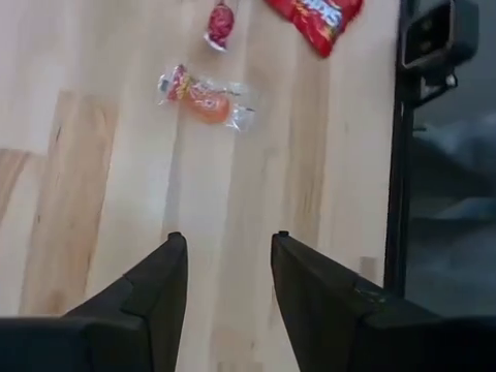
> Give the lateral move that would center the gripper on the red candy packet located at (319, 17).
It comes to 8.8 centimetres right.
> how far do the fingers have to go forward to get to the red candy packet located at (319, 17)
Close to 21.0 centimetres.
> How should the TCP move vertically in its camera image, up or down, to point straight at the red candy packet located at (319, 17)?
In the picture, up.
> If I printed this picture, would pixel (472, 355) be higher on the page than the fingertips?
No.
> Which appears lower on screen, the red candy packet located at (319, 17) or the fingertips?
In the photo, the fingertips appear lower than the red candy packet located at (319, 17).
